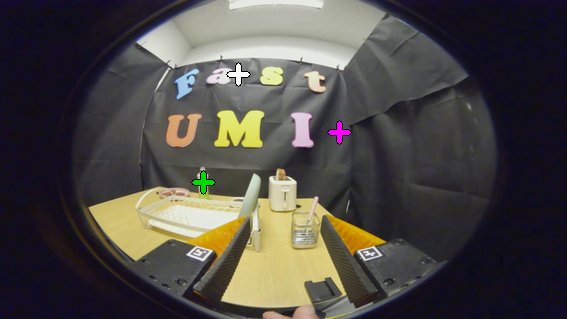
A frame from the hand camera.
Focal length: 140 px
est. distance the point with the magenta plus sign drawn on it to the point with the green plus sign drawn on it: 104.0 cm
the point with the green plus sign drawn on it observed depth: 64.6 cm
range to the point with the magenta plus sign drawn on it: 107.5 cm
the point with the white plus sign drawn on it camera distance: 90.7 cm
